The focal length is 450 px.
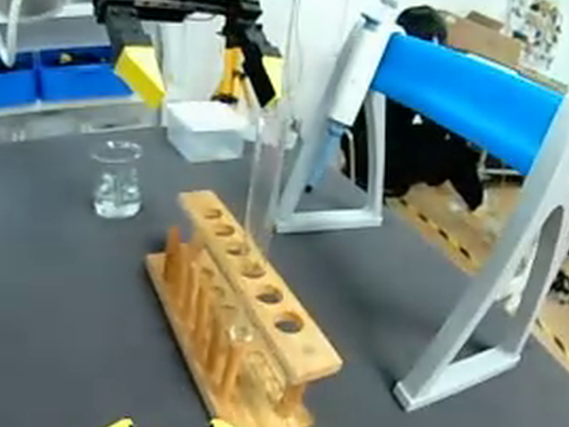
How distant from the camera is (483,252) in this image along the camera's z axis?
2.334 metres

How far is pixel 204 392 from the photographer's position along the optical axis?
0.318 meters

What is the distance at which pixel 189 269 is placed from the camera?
0.377 metres

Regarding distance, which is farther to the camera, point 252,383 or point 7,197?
point 7,197

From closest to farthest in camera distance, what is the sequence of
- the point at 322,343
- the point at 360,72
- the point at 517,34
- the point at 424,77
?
the point at 322,343
the point at 424,77
the point at 360,72
the point at 517,34

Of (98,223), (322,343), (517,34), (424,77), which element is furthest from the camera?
(517,34)

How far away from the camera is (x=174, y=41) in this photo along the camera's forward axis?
2.174m

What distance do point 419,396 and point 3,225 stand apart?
0.505m

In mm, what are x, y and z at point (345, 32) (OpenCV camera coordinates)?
(474, -1243, 2917)

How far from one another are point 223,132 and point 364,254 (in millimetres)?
318

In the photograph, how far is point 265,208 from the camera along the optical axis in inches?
12.15

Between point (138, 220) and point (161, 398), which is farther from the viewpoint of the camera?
point (138, 220)

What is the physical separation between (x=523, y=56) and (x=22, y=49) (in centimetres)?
441.5

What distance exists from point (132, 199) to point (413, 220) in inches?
85.38

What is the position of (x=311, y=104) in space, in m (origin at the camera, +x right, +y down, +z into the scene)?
(0.210, -0.748, 3.036)

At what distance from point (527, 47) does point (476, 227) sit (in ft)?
8.743

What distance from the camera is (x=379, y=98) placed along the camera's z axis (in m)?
0.529

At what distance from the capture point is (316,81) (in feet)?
9.766

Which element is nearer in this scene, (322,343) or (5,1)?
(322,343)

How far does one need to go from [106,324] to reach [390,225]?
1.384 ft

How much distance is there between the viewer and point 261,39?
0.339 m

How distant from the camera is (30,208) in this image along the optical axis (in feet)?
1.711

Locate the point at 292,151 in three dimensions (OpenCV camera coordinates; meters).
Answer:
(0.017, -0.113, 0.813)
